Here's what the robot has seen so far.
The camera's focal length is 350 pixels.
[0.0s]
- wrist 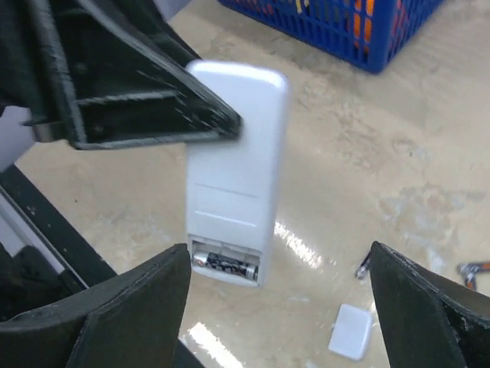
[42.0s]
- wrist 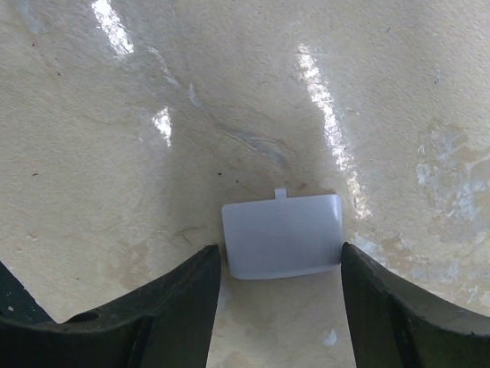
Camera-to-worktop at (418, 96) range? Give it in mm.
136 mm
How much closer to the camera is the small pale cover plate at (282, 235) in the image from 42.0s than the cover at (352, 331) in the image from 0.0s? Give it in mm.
210 mm
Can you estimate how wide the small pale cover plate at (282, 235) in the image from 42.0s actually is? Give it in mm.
49 mm
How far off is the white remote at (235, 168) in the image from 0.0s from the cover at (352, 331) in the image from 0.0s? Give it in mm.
241 mm
